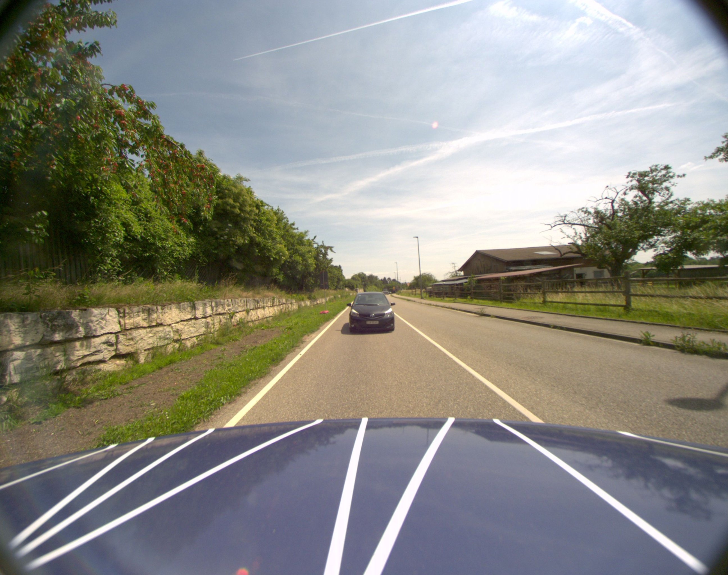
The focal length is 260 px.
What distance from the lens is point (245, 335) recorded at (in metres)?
9.85

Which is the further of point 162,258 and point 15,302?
point 162,258

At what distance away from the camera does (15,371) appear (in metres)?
3.62

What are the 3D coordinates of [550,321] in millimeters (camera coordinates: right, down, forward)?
(7336, 1231, 10112)

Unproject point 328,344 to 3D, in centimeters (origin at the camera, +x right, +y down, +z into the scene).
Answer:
(-118, 171, 816)

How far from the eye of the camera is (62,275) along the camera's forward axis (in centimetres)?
606

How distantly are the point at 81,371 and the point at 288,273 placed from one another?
16909 mm

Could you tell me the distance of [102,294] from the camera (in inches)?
255

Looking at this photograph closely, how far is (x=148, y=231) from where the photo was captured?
25.6 ft

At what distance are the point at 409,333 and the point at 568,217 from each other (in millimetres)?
21183

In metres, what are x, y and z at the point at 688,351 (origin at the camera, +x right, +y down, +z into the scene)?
(6.50, 1.22, 5.14)

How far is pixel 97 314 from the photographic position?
16.8 ft

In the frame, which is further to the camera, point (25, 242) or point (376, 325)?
point (376, 325)

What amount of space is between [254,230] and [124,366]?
30.2ft

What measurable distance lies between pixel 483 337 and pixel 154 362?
890 centimetres

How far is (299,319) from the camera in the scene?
49.9 feet

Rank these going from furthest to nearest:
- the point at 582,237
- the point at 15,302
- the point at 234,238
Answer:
the point at 582,237, the point at 234,238, the point at 15,302

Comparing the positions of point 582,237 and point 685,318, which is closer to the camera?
point 685,318

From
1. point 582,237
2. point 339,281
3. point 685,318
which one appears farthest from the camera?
point 339,281

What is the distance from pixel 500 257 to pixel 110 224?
35493 mm

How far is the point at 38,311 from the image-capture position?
4.30m

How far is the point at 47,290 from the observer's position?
4.64m

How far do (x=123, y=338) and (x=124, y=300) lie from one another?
1.13 metres
